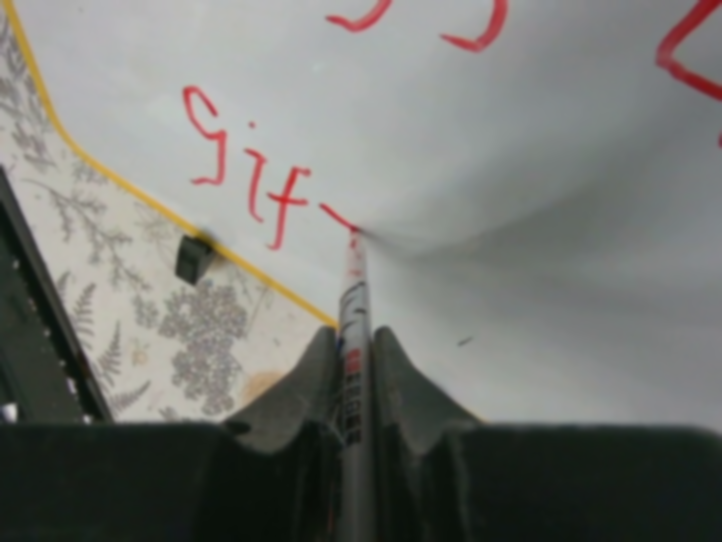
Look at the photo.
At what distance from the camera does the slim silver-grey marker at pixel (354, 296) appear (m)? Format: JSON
{"answer_m": 0.154}

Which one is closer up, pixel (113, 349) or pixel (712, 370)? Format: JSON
{"answer": "pixel (712, 370)"}

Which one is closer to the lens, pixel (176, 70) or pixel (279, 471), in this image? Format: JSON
{"answer": "pixel (279, 471)"}

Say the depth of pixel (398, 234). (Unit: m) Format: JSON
{"answer_m": 0.181}

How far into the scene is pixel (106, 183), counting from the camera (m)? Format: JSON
{"answer_m": 0.305}

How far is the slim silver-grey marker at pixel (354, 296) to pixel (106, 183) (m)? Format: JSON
{"answer_m": 0.227}

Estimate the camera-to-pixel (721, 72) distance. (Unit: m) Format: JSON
{"answer_m": 0.096}

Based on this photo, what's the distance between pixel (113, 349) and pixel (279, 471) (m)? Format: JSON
{"answer_m": 0.313}

